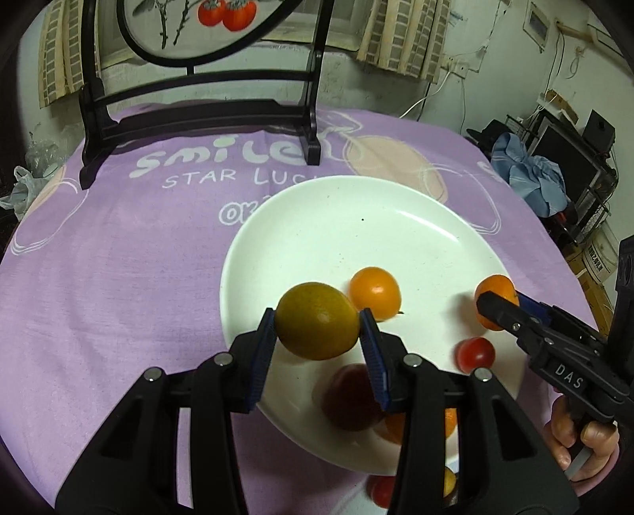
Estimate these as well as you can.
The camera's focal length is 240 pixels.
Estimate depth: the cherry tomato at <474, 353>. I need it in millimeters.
135 millimeters
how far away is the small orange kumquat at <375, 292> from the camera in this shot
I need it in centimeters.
15.0 centimeters
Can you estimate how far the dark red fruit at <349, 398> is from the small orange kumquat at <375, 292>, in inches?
2.7 inches
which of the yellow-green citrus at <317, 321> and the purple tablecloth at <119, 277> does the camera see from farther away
the purple tablecloth
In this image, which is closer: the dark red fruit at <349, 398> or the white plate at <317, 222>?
the dark red fruit
